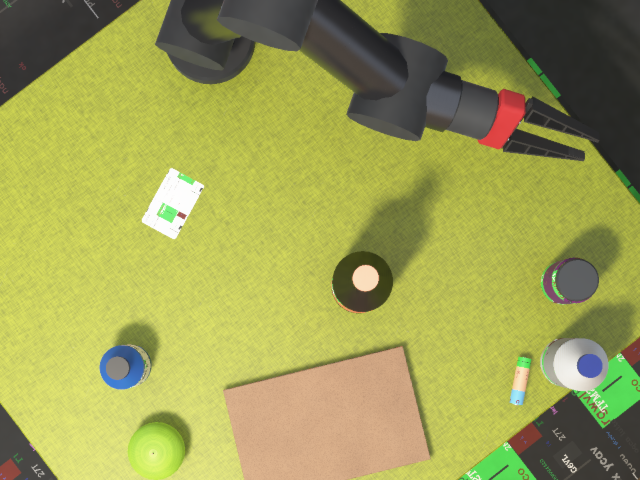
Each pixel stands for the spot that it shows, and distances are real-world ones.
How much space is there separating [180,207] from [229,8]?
49.9 cm

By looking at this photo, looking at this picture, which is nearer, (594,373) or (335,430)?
(594,373)

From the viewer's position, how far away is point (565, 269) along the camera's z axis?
1740 millimetres

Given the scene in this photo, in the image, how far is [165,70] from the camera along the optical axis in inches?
73.95

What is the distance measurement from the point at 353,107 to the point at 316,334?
377 mm

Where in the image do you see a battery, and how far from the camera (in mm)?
(520, 380), 1831 mm

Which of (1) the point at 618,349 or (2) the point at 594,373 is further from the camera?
(1) the point at 618,349

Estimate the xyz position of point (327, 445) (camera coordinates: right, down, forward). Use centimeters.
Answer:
(1.0, 28.0, 182.4)

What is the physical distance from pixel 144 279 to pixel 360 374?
1.073 ft

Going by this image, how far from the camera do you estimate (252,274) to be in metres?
1.860

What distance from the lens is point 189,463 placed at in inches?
72.54

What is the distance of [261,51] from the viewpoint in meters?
1.880

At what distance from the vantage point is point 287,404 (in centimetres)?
182.7

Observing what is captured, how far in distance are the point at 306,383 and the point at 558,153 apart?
46.2cm

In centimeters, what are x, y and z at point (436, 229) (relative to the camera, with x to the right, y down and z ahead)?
(16.2, -1.5, 186.3)

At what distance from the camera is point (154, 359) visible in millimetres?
1852

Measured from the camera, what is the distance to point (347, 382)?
6.002 feet
